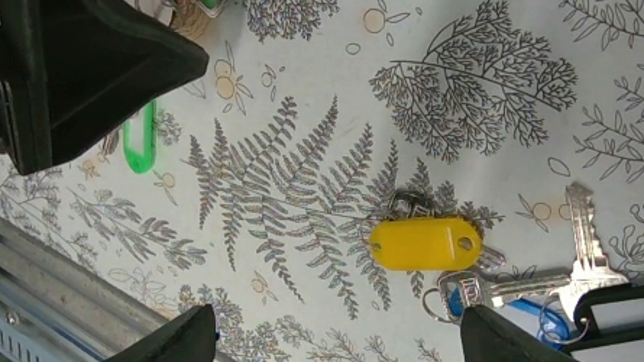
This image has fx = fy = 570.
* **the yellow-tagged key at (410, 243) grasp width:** 2.2 centimeters.
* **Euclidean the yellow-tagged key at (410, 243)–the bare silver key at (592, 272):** 7.0 centimeters.
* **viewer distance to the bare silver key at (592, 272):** 20.6 centimeters.
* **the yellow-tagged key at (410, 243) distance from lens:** 23.4 centimeters.
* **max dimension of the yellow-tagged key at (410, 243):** 4.7 centimeters.
